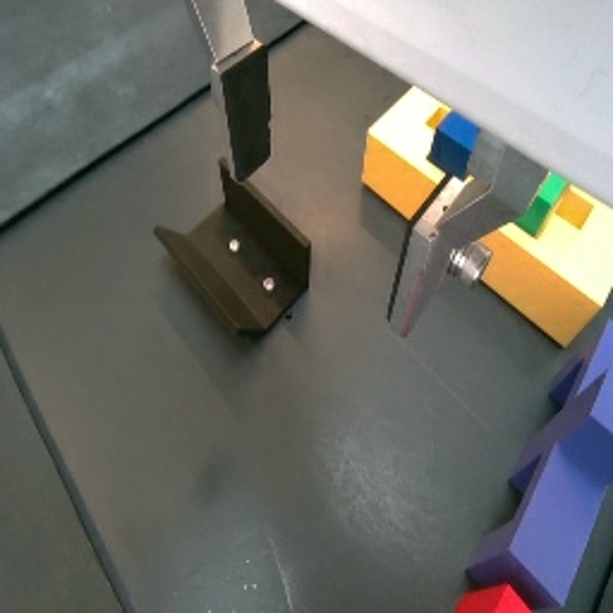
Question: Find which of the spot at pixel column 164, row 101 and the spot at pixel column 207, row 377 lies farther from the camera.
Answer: the spot at pixel column 164, row 101

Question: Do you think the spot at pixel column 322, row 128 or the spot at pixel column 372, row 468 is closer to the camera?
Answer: the spot at pixel column 372, row 468

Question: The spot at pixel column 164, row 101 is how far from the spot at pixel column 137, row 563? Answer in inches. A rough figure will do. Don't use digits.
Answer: sixteen inches

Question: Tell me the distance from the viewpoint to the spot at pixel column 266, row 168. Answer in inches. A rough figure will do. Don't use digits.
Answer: seventeen inches

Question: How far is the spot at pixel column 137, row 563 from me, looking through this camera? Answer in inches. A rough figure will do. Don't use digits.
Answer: ten inches

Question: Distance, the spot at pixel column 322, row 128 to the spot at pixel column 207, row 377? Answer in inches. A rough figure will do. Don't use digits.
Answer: eleven inches

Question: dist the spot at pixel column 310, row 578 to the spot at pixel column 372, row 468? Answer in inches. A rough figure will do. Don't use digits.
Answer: three inches

